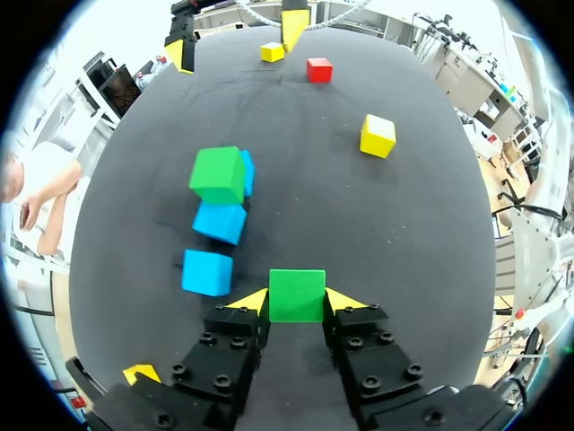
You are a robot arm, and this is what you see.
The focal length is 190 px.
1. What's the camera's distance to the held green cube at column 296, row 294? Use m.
0.099 m or so.
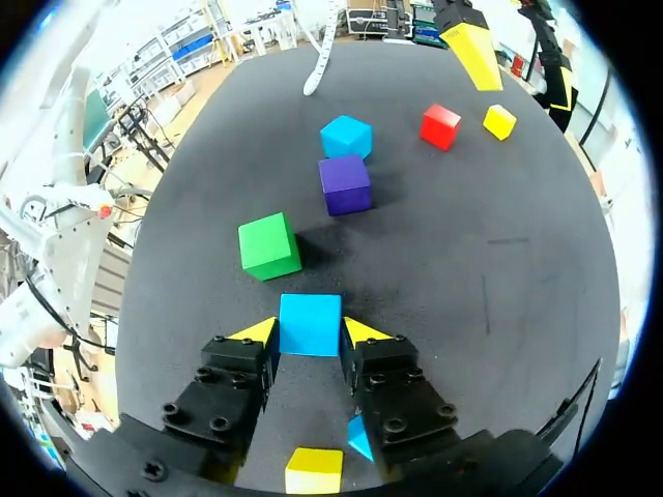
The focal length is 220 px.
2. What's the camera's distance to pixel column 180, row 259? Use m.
0.165 m or so.
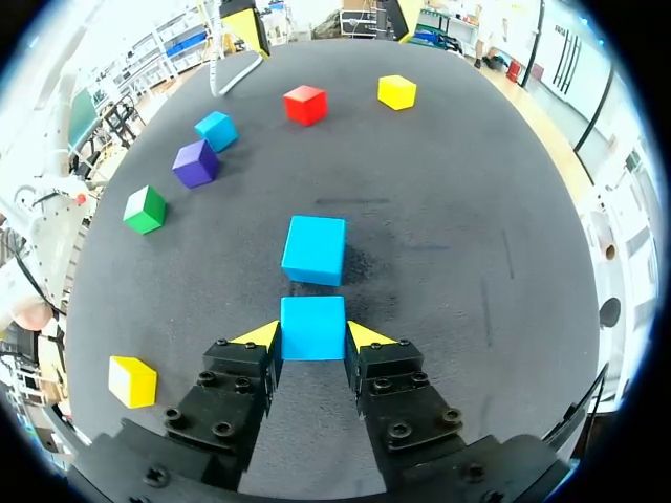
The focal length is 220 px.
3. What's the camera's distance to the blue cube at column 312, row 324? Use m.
0.094 m or so.
